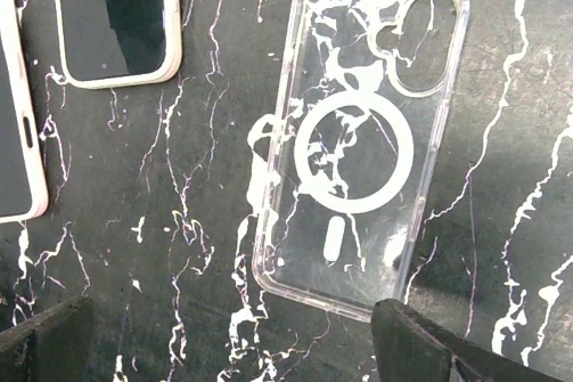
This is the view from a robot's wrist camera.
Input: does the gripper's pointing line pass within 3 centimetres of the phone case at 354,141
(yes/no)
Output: No
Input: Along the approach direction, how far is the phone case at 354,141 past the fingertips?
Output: Approximately 10.4 centimetres
